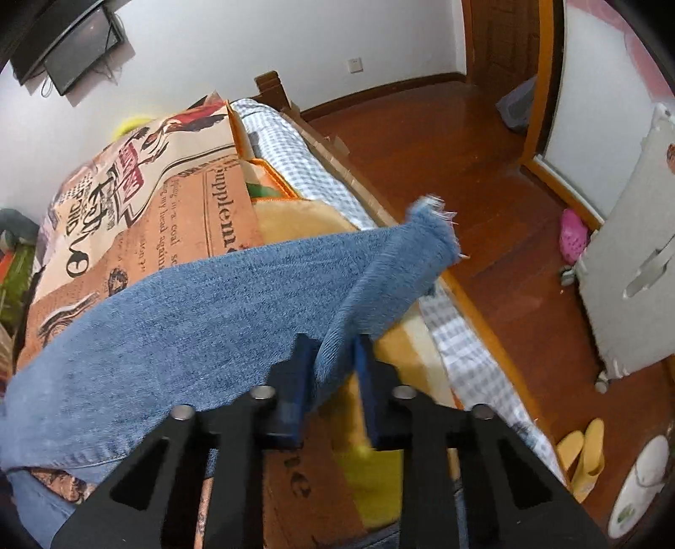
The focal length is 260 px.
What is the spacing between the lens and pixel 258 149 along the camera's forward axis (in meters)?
0.40

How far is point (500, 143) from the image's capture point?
94.5cm

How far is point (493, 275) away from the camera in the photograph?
66.5cm

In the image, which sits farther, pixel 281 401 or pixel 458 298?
pixel 458 298

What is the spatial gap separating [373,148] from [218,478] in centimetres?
119.2

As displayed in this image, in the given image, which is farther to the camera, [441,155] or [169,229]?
[441,155]

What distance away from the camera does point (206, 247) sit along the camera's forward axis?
0.17 metres

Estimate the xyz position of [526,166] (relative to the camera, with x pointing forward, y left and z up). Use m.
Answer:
(0.808, -0.847, 0.504)

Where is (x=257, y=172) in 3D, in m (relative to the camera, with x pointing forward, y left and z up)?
(0.260, 0.080, 0.121)

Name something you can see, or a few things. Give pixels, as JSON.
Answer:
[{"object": "frayed hem", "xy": [427, 240]}]

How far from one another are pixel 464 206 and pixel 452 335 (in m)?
0.75

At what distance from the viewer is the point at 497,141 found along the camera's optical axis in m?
0.95

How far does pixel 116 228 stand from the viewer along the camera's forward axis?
241 millimetres

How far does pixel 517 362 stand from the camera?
1.760 feet

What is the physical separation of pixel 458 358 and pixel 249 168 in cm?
28.2

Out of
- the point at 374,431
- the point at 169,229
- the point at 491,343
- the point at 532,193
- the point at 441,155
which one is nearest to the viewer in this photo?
the point at 374,431

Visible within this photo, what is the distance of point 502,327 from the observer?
23.29 inches

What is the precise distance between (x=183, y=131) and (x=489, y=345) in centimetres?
48.5
